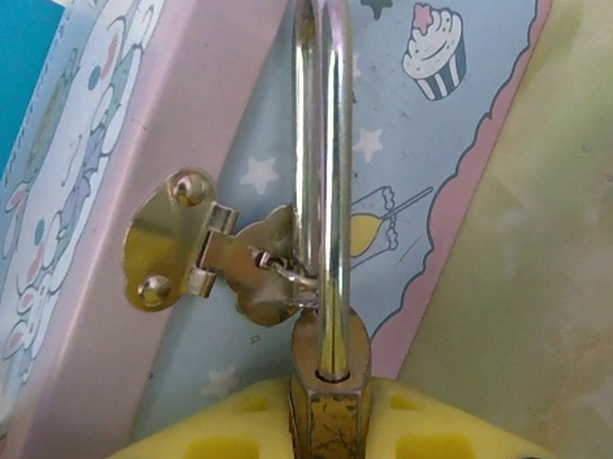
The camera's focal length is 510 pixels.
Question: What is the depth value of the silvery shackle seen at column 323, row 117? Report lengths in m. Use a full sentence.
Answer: The distance from the camera to the silvery shackle seen at column 323, row 117 is 0.070 meters.

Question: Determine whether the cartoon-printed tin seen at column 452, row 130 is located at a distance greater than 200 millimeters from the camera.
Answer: no

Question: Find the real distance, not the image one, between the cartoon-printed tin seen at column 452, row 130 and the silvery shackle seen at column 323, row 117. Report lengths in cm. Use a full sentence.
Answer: The segment joining the cartoon-printed tin seen at column 452, row 130 and the silvery shackle seen at column 323, row 117 has a length of 4.5 centimeters.

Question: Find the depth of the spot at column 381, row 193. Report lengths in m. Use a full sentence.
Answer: From where the picture was taken, the spot at column 381, row 193 is about 0.101 meters away.

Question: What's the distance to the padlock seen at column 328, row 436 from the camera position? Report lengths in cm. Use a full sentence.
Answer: Measured from the camera, the padlock seen at column 328, row 436 is 7.5 centimeters away.

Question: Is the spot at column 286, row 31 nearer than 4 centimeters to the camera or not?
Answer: no

